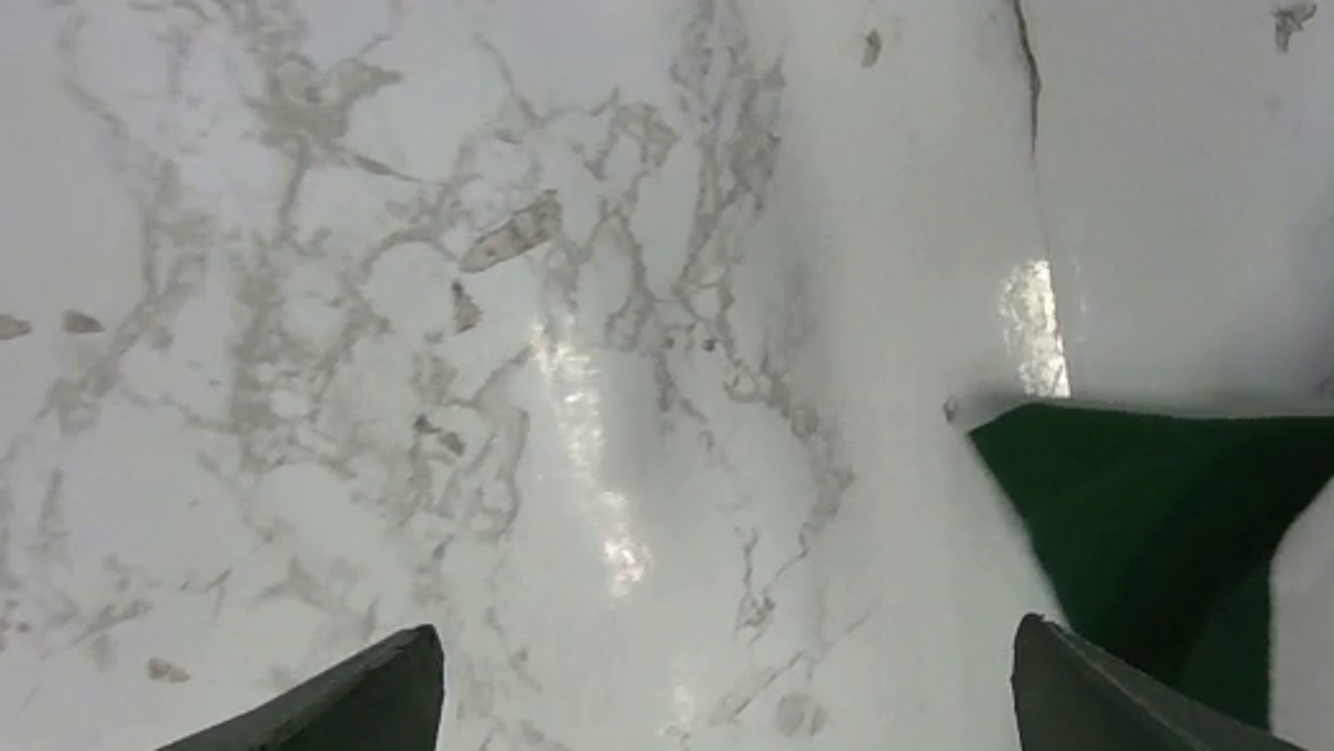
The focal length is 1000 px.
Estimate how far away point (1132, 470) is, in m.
0.228
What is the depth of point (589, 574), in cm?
24.5
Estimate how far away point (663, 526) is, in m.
0.240
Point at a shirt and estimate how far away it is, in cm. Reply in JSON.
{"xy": [1152, 523], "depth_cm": 23.2}
